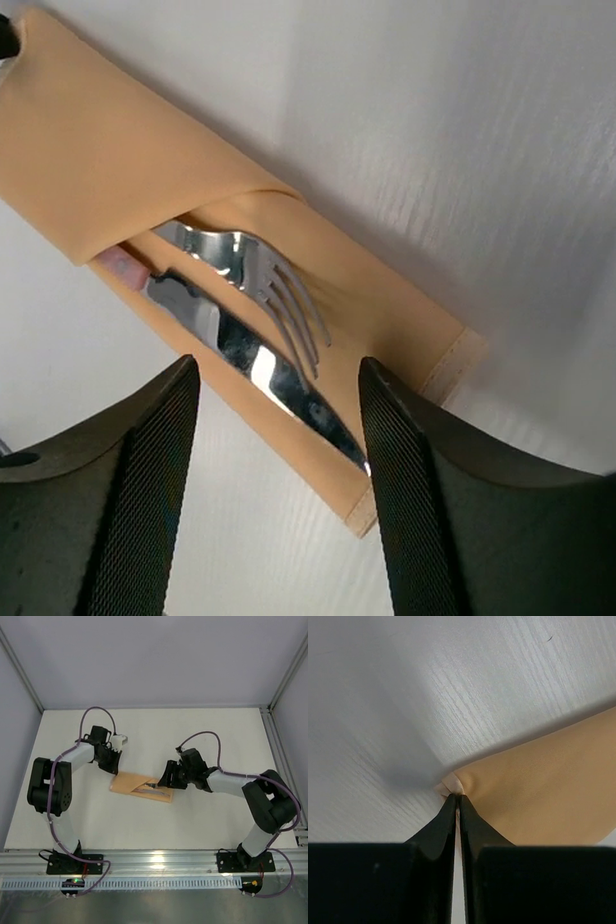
How far away does the point at 480,39 sit from the point where this was shot?
0.124 metres.
Find the distance between the case at 65,154 and the camera.
0.208 metres.
What distance separates the point at 22,50 from the camera?
0.216 metres.
Who's closer to the camera, the point at 106,111 or the point at 115,487?
The point at 115,487.
Which one's nearer, the point at 128,27 or the point at 336,308?
The point at 336,308.
Please tell me the depth of the point at 237,473 as seen from the camera.
0.228 metres.
